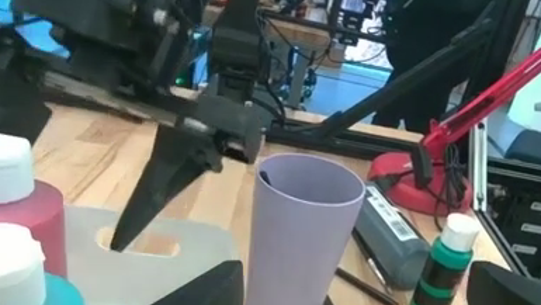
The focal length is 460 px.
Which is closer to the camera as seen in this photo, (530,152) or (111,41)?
(111,41)

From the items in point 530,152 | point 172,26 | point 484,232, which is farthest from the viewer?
point 530,152

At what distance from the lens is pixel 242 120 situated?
0.253 meters

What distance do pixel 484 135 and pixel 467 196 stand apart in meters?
0.106

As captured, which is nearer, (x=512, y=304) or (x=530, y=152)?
(x=512, y=304)

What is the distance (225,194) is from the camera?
1.771 ft

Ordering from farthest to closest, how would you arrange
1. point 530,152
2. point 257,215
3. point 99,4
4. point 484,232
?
1. point 530,152
2. point 484,232
3. point 257,215
4. point 99,4

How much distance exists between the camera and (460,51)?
64.3 cm

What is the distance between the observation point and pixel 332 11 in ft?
7.183

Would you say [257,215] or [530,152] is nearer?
[257,215]

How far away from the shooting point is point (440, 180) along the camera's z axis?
0.579 m

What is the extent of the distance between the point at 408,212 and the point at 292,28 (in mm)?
1443

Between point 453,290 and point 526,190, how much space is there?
0.437 m

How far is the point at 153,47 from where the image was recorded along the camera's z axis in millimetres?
255

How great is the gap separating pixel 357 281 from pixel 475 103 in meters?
0.332

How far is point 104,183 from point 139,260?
196 mm

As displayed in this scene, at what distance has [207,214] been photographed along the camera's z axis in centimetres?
49.4

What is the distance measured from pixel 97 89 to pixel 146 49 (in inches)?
1.58

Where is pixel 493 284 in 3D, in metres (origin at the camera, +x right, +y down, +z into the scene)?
(0.047, 0.027, 0.088)

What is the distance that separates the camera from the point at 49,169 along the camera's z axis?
533 mm

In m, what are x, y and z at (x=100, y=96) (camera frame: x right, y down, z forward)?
(-0.096, -0.031, 0.276)

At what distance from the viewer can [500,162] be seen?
2.446 feet

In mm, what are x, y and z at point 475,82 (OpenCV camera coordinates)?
(302, -104, 651)
